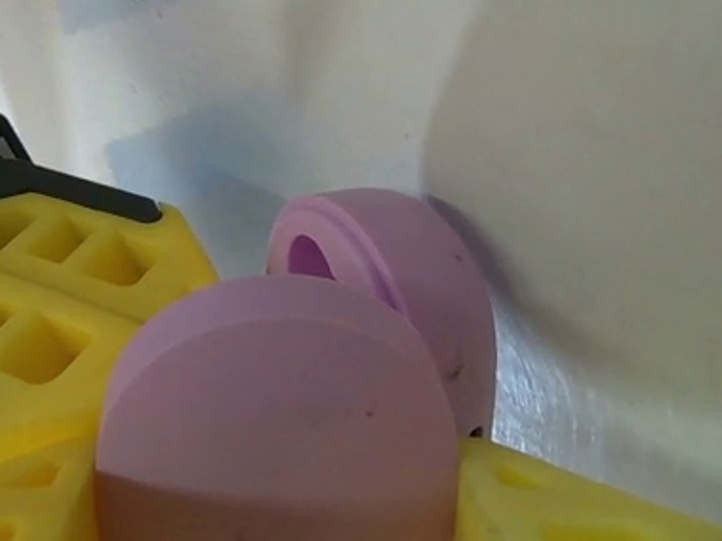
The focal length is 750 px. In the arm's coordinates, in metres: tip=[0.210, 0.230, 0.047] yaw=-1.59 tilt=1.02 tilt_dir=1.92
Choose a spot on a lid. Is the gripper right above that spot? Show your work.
Lid: at (273, 477)
Spot straight below the gripper: (498, 340)
Offset right in the image ~ 0.007 m, after correcting for the viewing angle (in raw pixels, the point is left of the landing spot)
Offset up in the image ~ 0.016 m, after correcting for the viewing angle (in raw pixels, the point is below the landing spot)
Image right, in the arm's axes = (cos(yaw), sin(yaw)) = (cos(-1.59), sin(-1.59)) = (-0.019, -1.000)
Image up, in the arm's axes = (-sin(yaw), cos(yaw)) = (1.000, -0.019)
Move = offset right * image right + offset up * image up = 0.007 * (-0.019, -1.000) + 0.016 * (1.000, -0.019) = (0.016, -0.007) m
Target = tip + move = (0.210, 0.230) + (0.016, -0.007) = (0.226, 0.223) m
Length of the move = sqrt(0.016**2 + (-0.007)**2) = 0.017 m
Lined up (within 0.02 m)? 0.017 < 0.02, so yes
